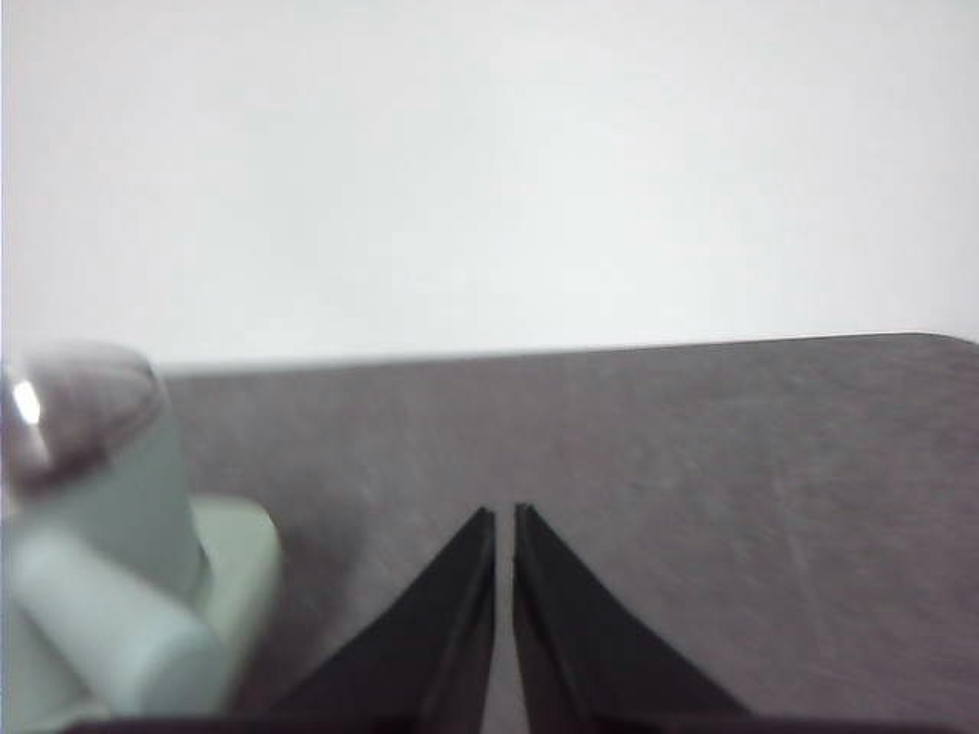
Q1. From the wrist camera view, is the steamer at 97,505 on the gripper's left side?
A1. yes

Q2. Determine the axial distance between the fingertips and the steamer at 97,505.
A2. roughly 110 millimetres

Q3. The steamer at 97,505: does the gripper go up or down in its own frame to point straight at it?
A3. down

